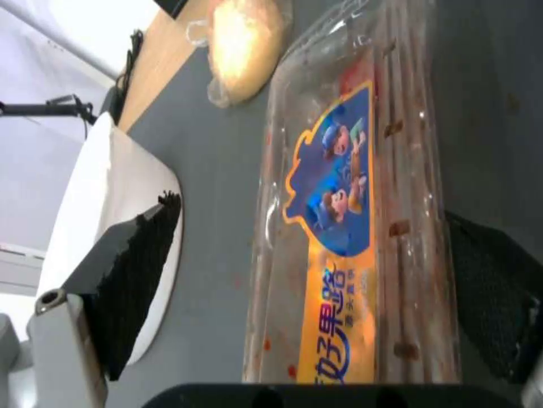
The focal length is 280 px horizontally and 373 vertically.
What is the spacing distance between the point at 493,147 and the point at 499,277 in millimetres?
76

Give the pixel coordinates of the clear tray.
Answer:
(350, 226)

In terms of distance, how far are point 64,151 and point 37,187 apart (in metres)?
0.111

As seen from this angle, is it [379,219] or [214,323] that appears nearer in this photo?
[379,219]

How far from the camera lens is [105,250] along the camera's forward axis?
0.286 ft

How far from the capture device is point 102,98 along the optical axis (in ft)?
2.875

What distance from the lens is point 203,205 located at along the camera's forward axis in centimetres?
29.3

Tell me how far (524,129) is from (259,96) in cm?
19.7

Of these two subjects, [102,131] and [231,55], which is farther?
[102,131]

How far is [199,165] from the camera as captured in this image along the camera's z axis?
319 millimetres

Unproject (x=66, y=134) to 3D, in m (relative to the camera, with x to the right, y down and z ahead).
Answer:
(-0.667, -0.168, 0.878)

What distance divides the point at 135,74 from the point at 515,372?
0.766 metres

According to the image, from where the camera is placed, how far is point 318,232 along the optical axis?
0.458ft

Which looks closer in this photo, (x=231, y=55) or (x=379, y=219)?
(x=379, y=219)

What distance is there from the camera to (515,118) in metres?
0.125

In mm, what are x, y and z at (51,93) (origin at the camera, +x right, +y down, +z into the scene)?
(-678, -252, 831)

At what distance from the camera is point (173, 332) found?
0.281m

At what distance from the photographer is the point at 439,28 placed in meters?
0.158
